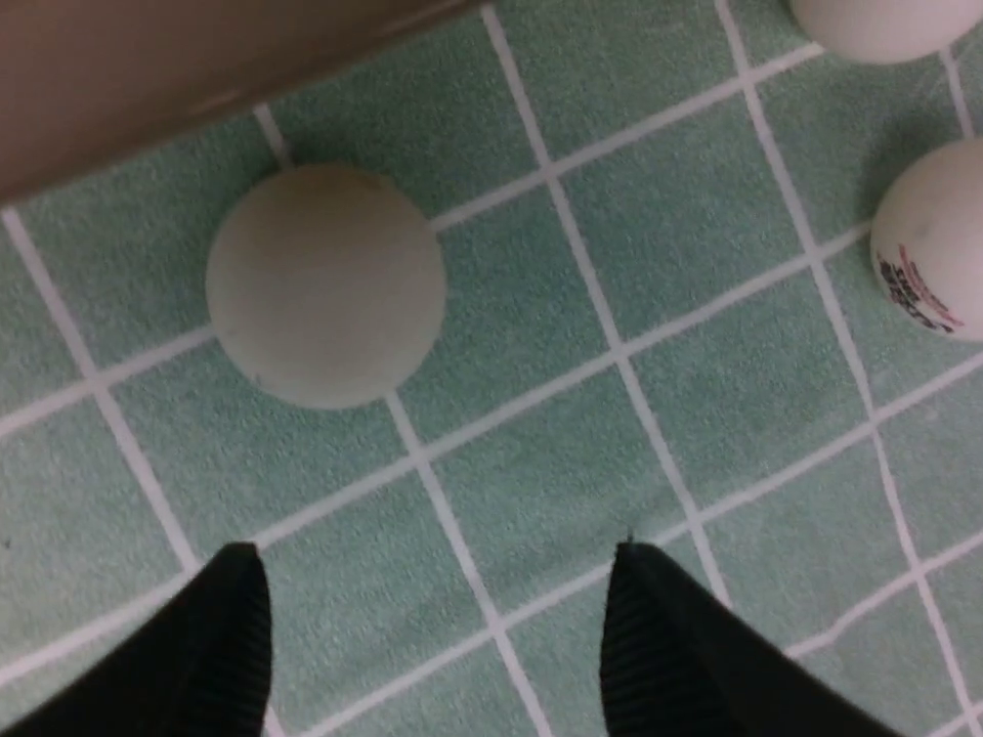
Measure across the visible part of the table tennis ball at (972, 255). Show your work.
Physical size ≈ 3.9 cm
Edge pixels: (972, 140), (972, 340)
Size in pixels = 340 − 140 = 200 px
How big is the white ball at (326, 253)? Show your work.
Physical size ≈ 3.9 cm
Edge pixels: (326, 165), (326, 407)
Size in pixels = 407 − 165 = 242 px
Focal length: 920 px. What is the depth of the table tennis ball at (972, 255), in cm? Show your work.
Distance from the camera = focal length × physical size ÷ size in pixels = 920 × 3.9 ÷ 200 = 17.9 cm
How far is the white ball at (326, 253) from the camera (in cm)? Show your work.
Distance from the camera = focal length × physical size ÷ size in pixels = 920 × 3.9 ÷ 242 = 14.8 cm
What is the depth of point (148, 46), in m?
0.080
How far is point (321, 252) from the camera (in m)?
0.139
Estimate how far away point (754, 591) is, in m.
0.204
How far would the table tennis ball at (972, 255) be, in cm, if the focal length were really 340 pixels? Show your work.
Distance from the camera = focal length × physical size ÷ size in pixels = 340 × 3.9 ÷ 200 = 6.6 cm
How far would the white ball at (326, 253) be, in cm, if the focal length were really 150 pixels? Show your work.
Distance from the camera = focal length × physical size ÷ size in pixels = 150 × 3.9 ÷ 242 = 2.4 cm
